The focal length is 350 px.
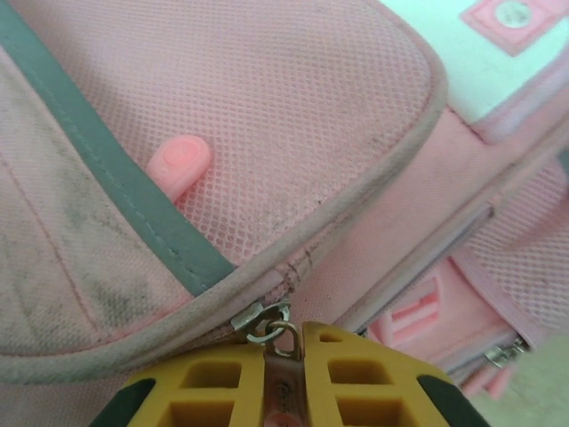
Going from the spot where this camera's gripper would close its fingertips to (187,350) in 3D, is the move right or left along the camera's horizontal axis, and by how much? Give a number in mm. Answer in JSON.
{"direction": "left", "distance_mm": 21}

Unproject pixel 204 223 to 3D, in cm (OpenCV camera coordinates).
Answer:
(-1.8, 0.3, 8.2)

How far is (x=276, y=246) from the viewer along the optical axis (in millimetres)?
75

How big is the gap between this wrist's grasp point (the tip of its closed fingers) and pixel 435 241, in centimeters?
6.3

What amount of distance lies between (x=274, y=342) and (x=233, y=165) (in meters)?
0.043

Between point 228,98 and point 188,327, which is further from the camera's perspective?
point 228,98

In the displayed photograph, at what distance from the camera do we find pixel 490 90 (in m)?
0.121

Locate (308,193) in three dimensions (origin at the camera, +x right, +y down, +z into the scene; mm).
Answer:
(7, -4, 83)

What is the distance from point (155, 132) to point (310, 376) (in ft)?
0.233

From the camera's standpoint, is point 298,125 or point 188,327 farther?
point 298,125

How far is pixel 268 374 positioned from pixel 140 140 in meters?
0.066

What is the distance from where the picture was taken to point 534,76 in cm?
12.1

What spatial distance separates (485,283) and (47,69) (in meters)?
0.178

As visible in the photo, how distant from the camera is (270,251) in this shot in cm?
7.5

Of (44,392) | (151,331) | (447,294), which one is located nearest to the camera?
(151,331)

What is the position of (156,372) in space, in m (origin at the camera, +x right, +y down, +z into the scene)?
(-0.024, 0.031, 0.067)

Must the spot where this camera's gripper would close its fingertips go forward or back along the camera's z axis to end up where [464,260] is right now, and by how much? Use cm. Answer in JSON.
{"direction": "forward", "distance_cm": 5.6}

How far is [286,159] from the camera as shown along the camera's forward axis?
0.087 metres

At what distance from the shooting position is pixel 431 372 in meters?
0.065

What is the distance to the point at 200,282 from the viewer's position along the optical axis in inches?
2.79

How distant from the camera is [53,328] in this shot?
2.79 inches

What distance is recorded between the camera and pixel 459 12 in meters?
0.128

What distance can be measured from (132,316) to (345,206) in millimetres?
52

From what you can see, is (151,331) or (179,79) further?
(179,79)

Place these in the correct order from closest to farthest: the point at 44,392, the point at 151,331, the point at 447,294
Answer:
the point at 151,331 → the point at 44,392 → the point at 447,294

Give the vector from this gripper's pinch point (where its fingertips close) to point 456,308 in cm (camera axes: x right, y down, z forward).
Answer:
(7.6, 0.8, 5.7)
